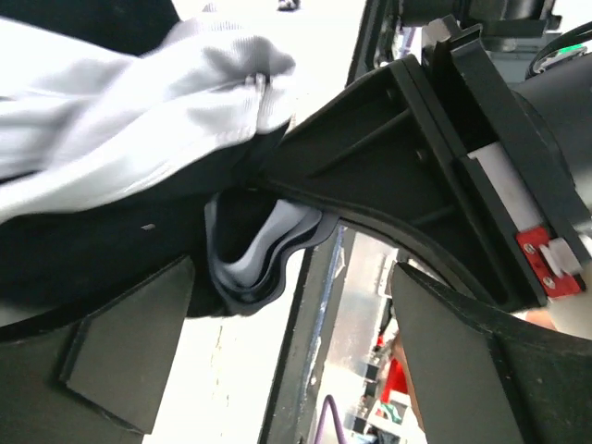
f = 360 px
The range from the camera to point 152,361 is 4.5 in.
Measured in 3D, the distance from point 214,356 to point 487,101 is 7.1 in.
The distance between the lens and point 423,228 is 4.9 in.
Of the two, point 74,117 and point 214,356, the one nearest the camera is point 74,117.
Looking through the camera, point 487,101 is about 4.4 in away.
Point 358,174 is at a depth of 5.6 in.
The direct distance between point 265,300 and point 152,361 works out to 2.1 in.
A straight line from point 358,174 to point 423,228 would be 1.4 in long.
